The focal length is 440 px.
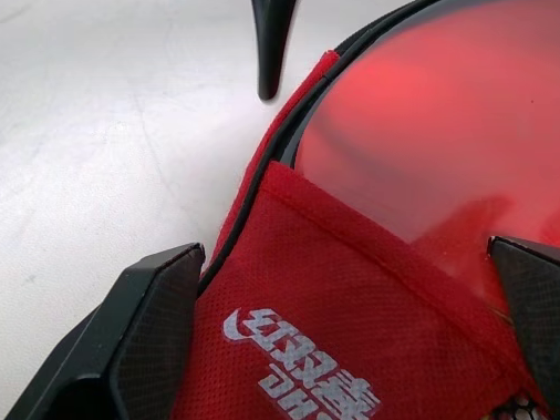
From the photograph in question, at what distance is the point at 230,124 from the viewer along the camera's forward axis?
0.154m

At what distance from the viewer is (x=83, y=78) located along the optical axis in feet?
0.589

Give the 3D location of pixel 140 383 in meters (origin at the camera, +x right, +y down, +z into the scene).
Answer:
(-0.021, 0.027, 0.066)

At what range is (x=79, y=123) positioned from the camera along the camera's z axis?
0.541ft

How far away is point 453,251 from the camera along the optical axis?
0.100 metres

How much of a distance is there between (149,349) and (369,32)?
112 millimetres

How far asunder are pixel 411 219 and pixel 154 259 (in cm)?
6.2

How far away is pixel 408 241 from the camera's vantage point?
0.104m

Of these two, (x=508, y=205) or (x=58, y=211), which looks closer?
(x=508, y=205)

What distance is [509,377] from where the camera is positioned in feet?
0.274

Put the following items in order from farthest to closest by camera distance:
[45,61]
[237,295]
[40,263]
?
[45,61] → [40,263] → [237,295]

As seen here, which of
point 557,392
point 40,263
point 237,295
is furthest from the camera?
point 40,263

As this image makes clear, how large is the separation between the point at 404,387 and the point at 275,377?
0.026 meters

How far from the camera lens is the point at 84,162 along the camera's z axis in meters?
0.154

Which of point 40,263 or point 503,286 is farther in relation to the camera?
point 40,263

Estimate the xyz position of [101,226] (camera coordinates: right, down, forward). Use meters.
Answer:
(-0.056, 0.005, 0.137)

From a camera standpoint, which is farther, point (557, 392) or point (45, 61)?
point (45, 61)

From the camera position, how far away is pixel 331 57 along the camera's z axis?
0.127 m

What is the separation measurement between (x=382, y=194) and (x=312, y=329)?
0.040 metres

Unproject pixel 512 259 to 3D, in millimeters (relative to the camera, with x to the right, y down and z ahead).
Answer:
(49, 10, 87)

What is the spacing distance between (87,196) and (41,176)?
2.2cm

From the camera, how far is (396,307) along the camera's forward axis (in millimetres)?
93
